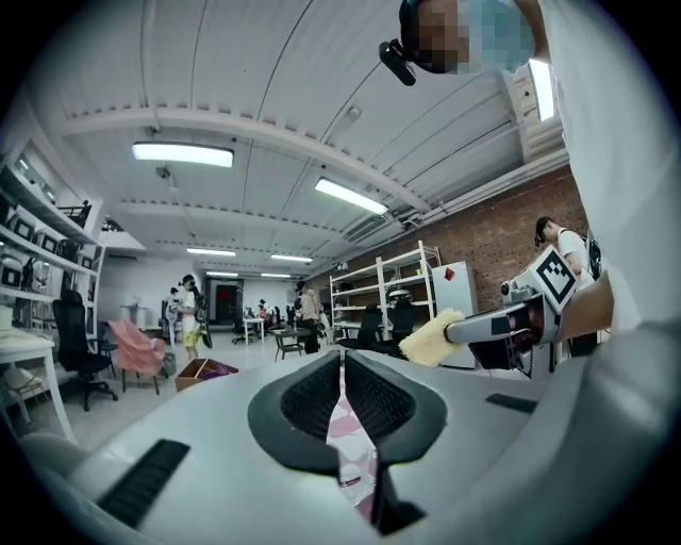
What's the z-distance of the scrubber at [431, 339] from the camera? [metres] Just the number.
0.182

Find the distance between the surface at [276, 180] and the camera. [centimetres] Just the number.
212.9

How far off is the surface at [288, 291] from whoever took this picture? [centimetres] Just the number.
599.2

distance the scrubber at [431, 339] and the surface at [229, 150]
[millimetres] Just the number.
2045

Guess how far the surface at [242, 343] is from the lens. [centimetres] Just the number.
418.6

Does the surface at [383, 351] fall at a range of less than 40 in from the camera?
no

